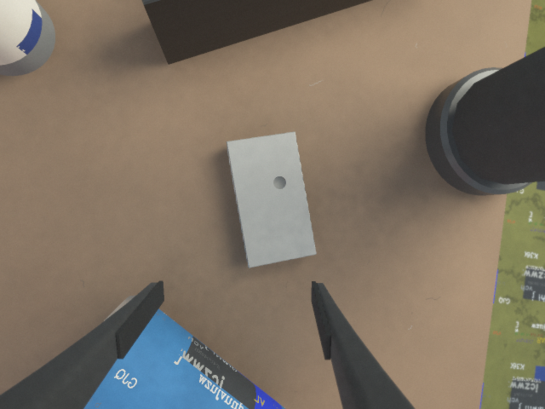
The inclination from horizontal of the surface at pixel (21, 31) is 90°.
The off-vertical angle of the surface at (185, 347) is 16°.
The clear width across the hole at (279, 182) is 0.008 m.
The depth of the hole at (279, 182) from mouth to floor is 0.004 m.
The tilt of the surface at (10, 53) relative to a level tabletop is 90°.
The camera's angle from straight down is 8°.
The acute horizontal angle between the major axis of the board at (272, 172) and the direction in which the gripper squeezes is 80°.
